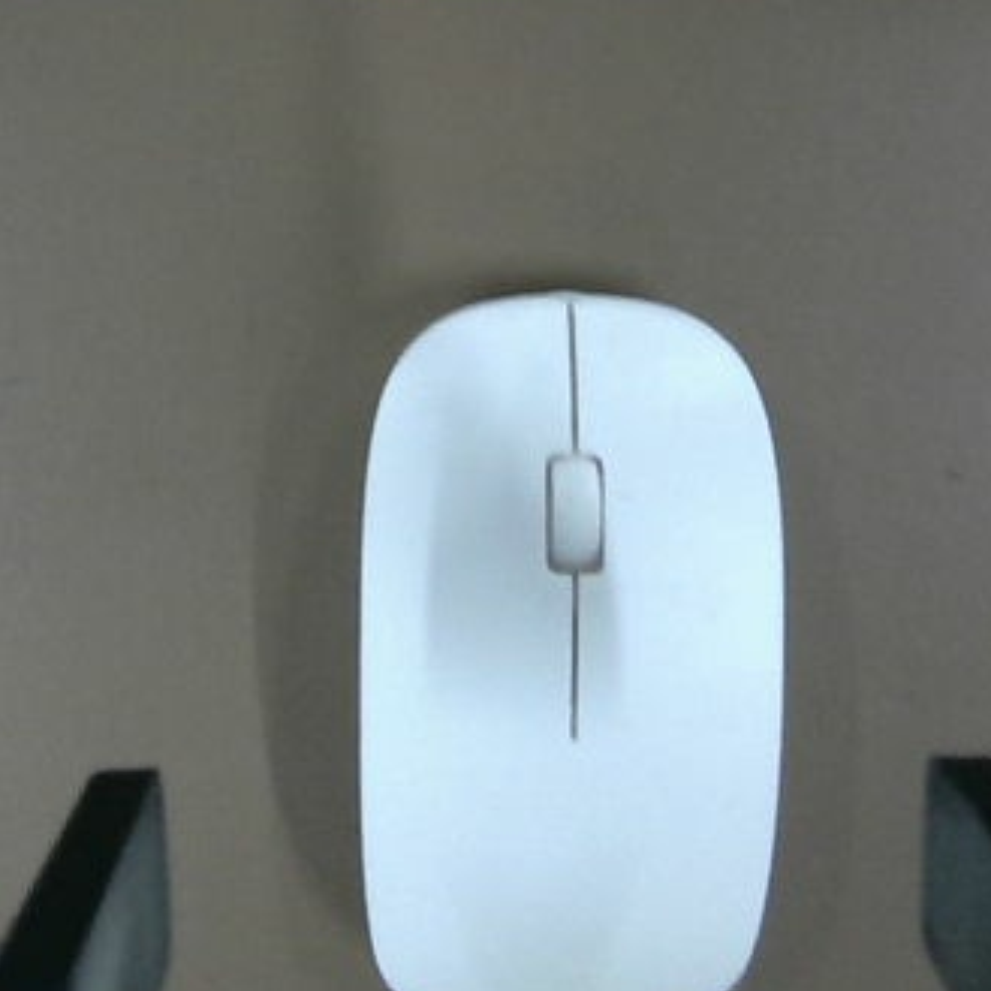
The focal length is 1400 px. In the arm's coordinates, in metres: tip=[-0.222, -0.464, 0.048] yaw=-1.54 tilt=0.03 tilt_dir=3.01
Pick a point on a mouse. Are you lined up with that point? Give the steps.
Mouse: pixel (570, 513)
Spot straight below the gripper: (519, 680)
Offset right in the image ≈ 0.008 m
Offset up in the image ≈ 0.025 m
Image right, in the arm's axes = (cos(yaw), sin(yaw)) = (cos(-1.54), sin(-1.54)) = (0.031, -1.000)
Image up, in the arm's axes = (-sin(yaw), cos(yaw)) = (1.000, 0.031)
Move = offset right × image right + offset up × image up = 0.008 × (0.031, -1.000) + 0.025 × (1.000, 0.031) = (0.025, -0.007) m
New position = tip + move = (-0.222, -0.464) + (0.025, -0.007) = (-0.197, -0.471) m
Length of the move = √(0.025² + (-0.007)²) = 0.026 m
Lined up (within 0.02 m)? 0.026 ≥ 0.02, so no
